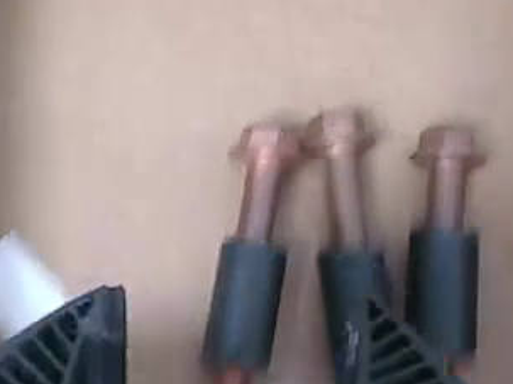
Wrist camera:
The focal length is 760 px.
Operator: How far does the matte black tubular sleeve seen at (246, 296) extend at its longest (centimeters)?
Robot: 3.3 centimeters.
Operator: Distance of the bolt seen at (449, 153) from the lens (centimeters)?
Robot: 20.6 centimeters.
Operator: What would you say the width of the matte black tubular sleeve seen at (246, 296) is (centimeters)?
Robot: 1.7 centimeters.
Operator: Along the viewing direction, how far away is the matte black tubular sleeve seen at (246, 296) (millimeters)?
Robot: 200 millimeters.
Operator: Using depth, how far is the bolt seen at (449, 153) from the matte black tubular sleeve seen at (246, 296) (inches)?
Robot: 2.6 inches.
